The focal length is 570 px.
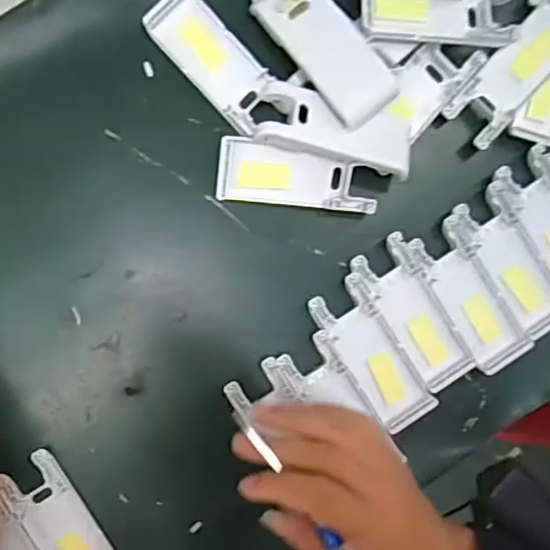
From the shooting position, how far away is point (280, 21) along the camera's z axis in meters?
0.388

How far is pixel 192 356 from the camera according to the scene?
373mm

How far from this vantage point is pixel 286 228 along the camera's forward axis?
397 millimetres

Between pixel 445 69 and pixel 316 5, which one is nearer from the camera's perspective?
pixel 316 5

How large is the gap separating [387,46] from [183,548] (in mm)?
355

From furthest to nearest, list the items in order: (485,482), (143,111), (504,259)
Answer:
(504,259)
(143,111)
(485,482)

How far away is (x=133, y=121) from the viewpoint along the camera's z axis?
0.378 meters

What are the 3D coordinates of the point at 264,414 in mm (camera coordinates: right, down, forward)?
(-7, 82, 323)

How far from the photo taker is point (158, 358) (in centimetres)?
36.9

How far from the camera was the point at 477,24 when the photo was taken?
41.6cm

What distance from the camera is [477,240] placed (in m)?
0.412

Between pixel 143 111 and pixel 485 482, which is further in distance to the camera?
pixel 143 111

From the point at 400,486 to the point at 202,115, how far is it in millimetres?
263

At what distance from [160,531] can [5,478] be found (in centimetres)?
10.7

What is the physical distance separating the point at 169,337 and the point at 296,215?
0.392 feet

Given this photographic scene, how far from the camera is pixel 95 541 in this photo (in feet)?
1.121

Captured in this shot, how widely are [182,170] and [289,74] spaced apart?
93mm

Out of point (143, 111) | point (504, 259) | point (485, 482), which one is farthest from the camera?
point (504, 259)

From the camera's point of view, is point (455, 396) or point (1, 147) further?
point (455, 396)

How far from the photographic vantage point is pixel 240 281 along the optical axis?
382mm

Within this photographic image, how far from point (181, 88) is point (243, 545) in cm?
30.4

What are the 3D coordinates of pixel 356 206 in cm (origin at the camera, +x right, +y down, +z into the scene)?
(5.2, -4.3, 39.7)

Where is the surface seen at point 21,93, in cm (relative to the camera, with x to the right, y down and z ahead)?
(-16.0, -11.2, 35.8)
